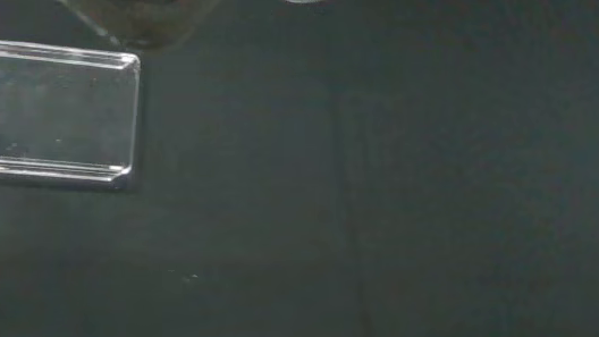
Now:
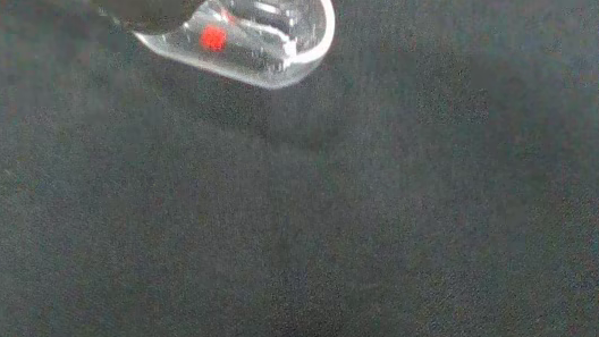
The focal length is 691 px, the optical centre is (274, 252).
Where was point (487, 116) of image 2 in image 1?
[451, 175]
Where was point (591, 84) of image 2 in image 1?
[502, 164]
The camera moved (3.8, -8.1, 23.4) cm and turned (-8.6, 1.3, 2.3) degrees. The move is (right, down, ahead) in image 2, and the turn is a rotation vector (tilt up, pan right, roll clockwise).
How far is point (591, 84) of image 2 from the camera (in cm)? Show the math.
Same point in image 1: (502, 164)
Lens distortion: small
With the camera's turn undone = (502, 164) rotated by (8.6, -1.3, -2.3) degrees = (486, 48)
Parallax in x = 486 - 591 = -105 px
Pixels from centre = 486 - 274 = 212 px
Depth = (focal length · move right - pixels from centre · move ahead) / parallax = (691 · 3.8 - 212 · 23.4) / (-105) = (2625.8 - 4960.8) / (-105) = -2335 / (-105) = 22.2 cm
